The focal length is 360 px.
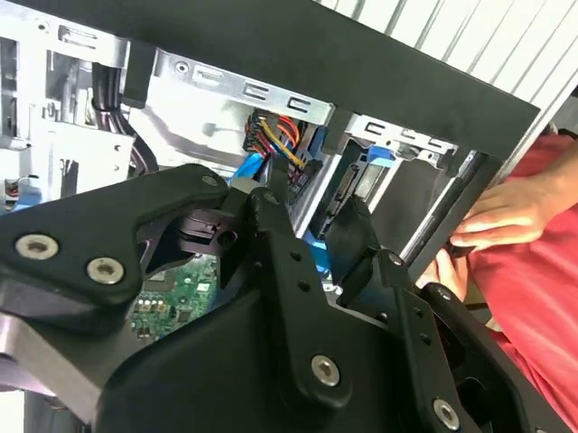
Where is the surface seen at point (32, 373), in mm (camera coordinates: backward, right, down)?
(-63, -46, 28)

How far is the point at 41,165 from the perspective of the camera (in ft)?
0.51

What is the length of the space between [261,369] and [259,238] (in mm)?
40

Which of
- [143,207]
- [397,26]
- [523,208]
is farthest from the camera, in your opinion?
[523,208]

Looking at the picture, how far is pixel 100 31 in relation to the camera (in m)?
0.13

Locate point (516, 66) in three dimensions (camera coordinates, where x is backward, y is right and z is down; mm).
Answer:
(-408, 264, -171)

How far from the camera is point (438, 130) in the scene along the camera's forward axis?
7.84 inches

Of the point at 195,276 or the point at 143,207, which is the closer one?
the point at 143,207

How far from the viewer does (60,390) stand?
0.200 feet

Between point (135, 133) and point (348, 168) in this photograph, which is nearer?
point (135, 133)

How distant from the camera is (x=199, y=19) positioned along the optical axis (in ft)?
0.44

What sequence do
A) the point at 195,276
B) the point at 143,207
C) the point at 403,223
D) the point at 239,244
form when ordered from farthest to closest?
the point at 195,276 > the point at 403,223 > the point at 239,244 > the point at 143,207

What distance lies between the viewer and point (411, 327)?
0.276 feet

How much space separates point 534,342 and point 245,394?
0.76 meters

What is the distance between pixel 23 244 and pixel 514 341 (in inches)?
32.20

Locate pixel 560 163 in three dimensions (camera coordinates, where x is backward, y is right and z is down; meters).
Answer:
(-0.511, 0.394, -0.074)

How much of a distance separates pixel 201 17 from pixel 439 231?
0.20 m

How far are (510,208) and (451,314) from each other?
42.9 cm

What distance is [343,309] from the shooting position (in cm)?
8.7

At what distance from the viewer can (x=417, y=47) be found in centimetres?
35.7

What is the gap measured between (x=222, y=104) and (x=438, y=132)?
0.20 m

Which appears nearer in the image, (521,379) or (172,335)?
(172,335)

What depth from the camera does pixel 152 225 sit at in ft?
0.28
